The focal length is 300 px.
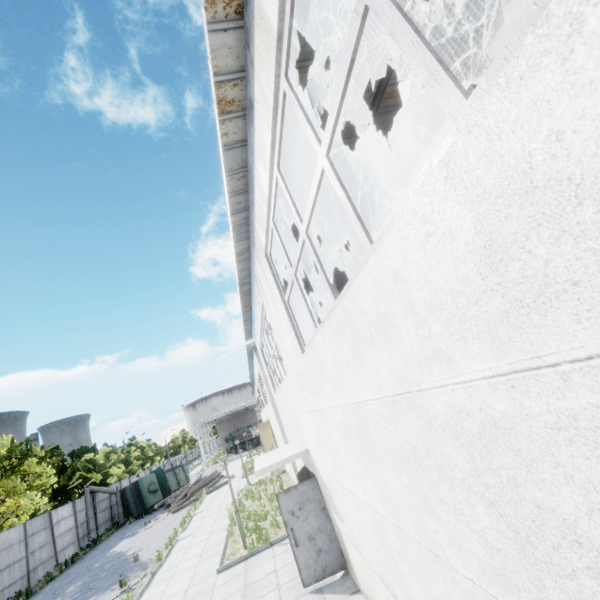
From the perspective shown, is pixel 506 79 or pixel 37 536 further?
pixel 37 536

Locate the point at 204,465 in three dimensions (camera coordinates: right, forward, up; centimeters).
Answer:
(-1784, 5650, -3111)

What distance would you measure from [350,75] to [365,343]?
1.99 m

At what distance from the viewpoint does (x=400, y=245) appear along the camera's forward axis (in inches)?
71.1

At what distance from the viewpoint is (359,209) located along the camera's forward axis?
2.35 meters

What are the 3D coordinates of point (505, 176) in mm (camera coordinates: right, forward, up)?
(755, 1108, 453)

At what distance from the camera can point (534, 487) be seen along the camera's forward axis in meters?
1.39

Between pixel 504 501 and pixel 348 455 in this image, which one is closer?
pixel 504 501

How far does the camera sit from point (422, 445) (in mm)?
2250

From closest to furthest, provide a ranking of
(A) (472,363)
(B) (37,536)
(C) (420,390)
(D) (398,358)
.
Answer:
(A) (472,363)
(C) (420,390)
(D) (398,358)
(B) (37,536)

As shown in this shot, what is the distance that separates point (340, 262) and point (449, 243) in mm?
10051

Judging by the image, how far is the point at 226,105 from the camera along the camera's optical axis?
156 inches

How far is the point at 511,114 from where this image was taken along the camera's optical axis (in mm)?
1027

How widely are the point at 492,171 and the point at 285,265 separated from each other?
8.25 meters

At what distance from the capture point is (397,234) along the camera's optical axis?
71.2 inches

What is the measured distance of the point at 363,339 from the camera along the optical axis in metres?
2.71

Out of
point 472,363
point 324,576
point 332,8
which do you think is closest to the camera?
point 472,363

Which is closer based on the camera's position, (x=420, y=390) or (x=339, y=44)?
(x=420, y=390)

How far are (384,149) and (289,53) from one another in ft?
14.3

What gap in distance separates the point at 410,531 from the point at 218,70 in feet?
17.8

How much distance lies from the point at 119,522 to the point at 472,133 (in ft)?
126

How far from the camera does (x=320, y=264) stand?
339 centimetres

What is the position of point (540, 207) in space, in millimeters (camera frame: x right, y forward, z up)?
(820, 1029, 315)
